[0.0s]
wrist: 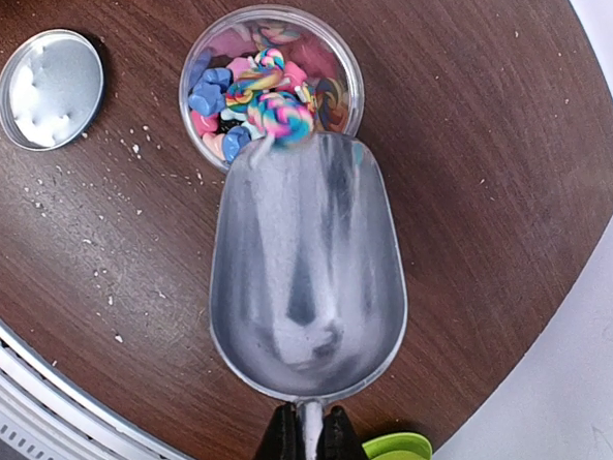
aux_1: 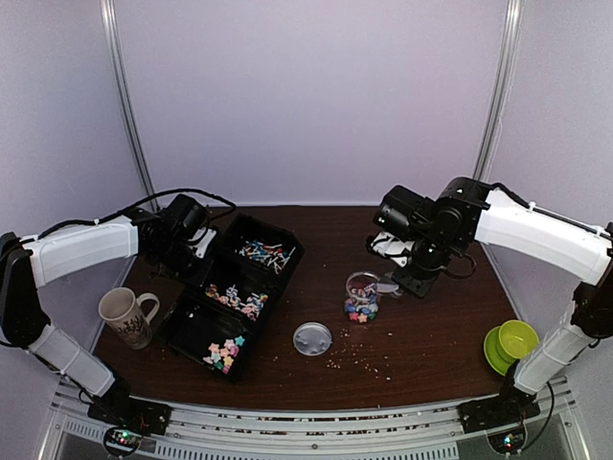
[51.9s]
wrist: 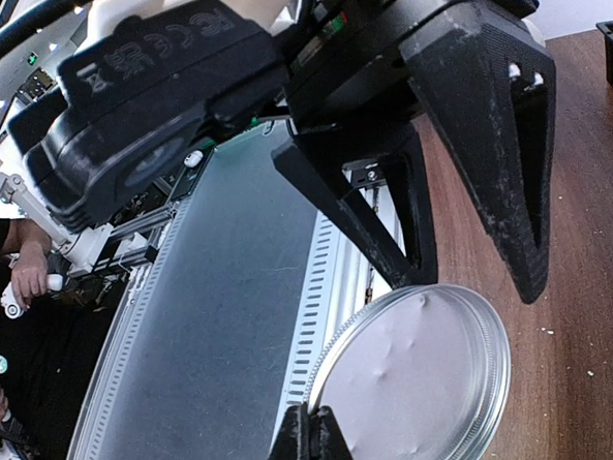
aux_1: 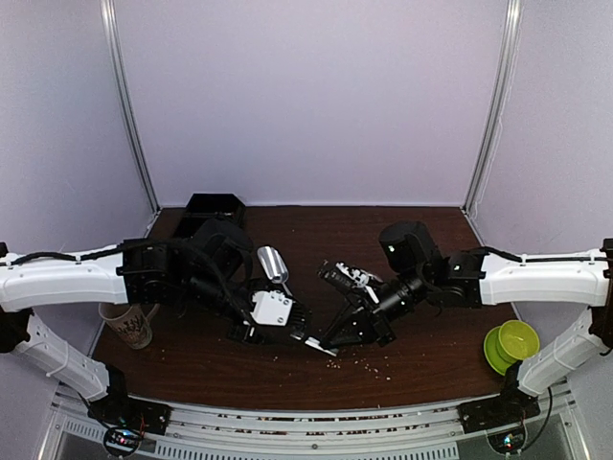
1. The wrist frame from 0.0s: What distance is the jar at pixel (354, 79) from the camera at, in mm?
159
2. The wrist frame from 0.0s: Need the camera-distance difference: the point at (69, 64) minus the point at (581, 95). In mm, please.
-147
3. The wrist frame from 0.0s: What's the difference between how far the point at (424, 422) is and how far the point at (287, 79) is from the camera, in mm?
156
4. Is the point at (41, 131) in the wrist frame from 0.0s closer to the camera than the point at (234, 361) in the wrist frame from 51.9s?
yes
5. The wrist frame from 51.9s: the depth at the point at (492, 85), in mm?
61
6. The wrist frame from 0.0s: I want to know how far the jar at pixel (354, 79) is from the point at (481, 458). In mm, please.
483
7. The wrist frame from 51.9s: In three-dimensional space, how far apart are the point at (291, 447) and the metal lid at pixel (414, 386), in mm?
60
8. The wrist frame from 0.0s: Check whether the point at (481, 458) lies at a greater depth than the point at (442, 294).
yes
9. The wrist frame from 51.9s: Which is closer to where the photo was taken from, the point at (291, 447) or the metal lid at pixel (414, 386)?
point at (291, 447)
